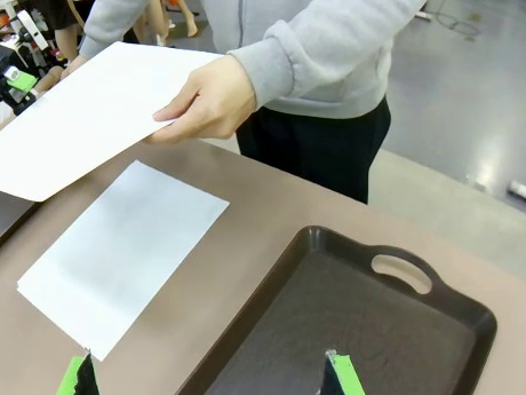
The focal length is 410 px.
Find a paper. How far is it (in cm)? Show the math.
Position in the image: (93, 283)
Endpoints: (57, 324), (177, 181)
Size in the image = √((177 − 57)² + (324 − 181)²) = 187 px
Real size ≈ 29.4 cm
Distance = focal length × real size / size in the image = 410 × 29.4 / 187 = 64.5 cm
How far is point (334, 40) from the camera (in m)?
0.420
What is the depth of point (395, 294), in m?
0.479
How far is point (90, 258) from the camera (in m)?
0.615
